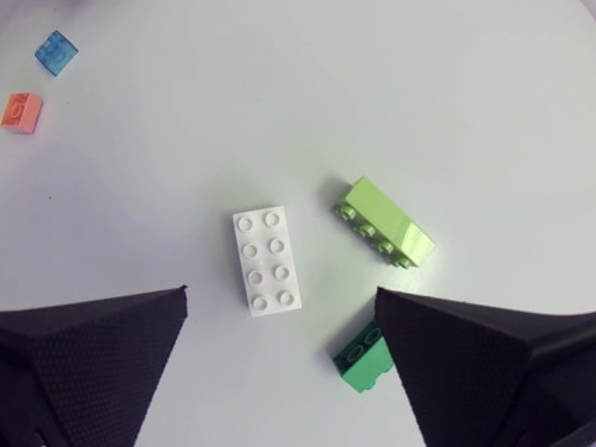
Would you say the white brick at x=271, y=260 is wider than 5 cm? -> No.
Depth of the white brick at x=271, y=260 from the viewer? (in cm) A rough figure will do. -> 19
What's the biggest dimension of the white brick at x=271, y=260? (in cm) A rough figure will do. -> 6
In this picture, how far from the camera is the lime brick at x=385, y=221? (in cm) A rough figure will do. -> 18
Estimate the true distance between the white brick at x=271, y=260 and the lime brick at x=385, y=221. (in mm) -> 71
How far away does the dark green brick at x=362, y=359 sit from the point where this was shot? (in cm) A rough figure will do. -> 17
